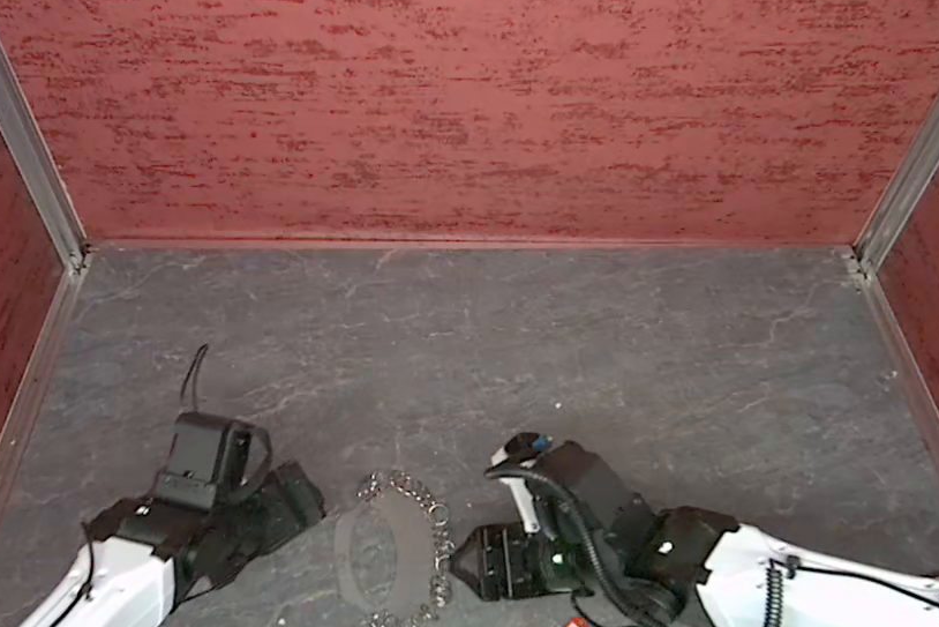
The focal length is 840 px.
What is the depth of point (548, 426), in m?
1.042
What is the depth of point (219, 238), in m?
1.273
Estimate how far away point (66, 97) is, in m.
1.085
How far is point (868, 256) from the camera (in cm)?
126.4
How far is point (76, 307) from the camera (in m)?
1.170
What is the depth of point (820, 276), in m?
1.210
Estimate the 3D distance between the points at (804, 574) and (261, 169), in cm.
87.2
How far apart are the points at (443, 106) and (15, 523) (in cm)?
72.2
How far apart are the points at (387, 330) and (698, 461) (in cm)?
43.9
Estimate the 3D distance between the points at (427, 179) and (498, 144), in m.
0.116
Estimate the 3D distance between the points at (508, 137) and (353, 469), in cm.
48.3
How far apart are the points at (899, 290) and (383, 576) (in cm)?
86.7
